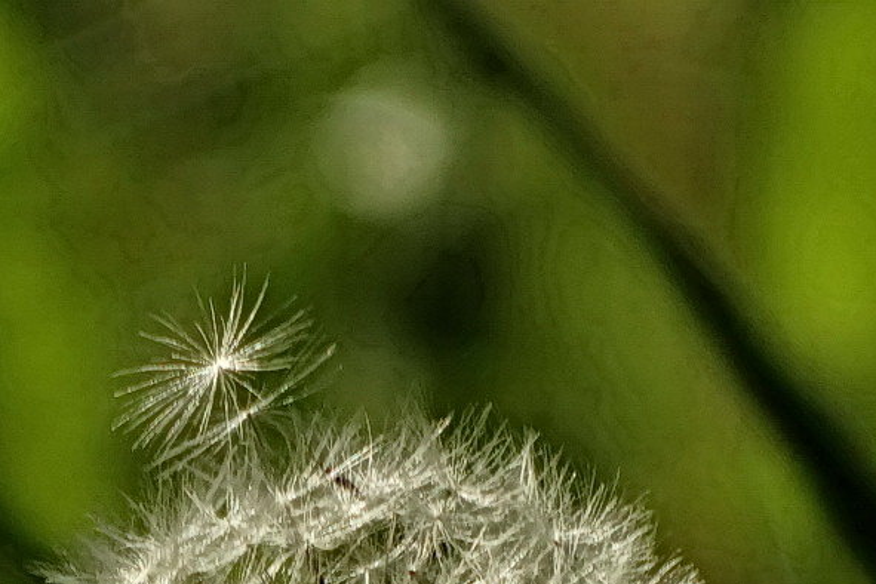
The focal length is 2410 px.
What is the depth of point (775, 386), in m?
0.16
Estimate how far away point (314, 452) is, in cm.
12.9
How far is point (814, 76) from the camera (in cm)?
19.1
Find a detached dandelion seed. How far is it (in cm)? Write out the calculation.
Position in the image: (218, 375)
Edges: (131, 429), (309, 317)
Span in pixels = sqrt((309 - 131)**2 + (429 - 317)**2) = 210 px
Actual span ~ 1.1 cm
Distance = focal length * actual span / span in pixels = 2410 * 1.1 / 210 = 12.6 cm
